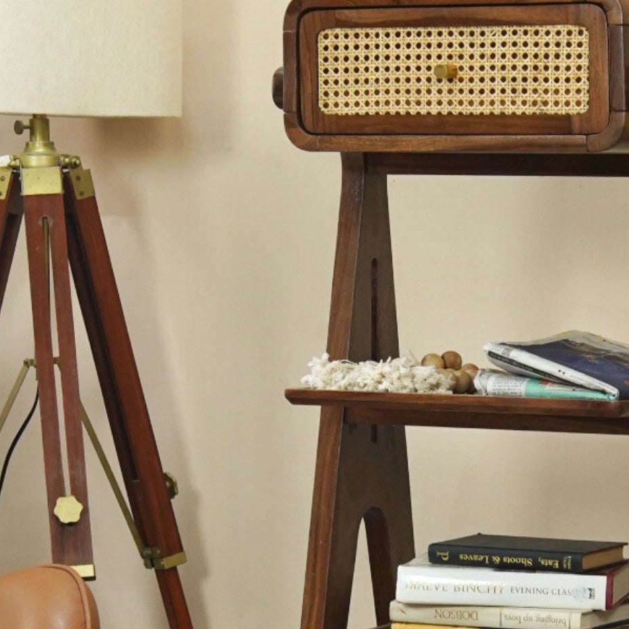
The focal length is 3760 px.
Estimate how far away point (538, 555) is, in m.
4.889
